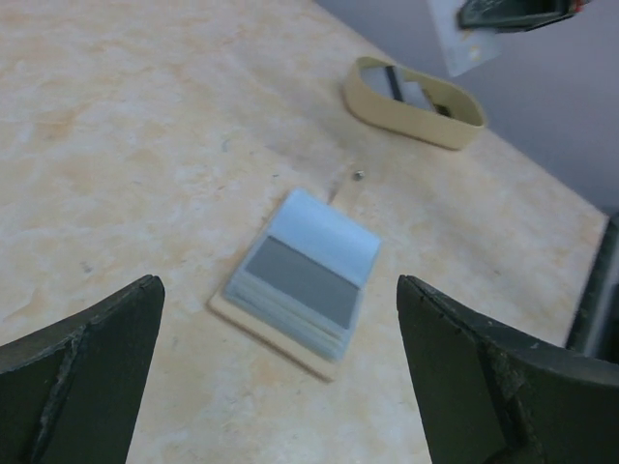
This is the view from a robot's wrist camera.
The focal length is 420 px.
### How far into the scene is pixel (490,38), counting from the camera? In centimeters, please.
35.5 centimeters

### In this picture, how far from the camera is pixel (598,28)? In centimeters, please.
59.8 centimeters

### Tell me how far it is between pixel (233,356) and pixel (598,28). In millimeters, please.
656 millimeters

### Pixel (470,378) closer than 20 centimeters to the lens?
yes

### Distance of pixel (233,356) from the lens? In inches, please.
11.0 inches

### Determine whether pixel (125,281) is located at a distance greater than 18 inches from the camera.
no

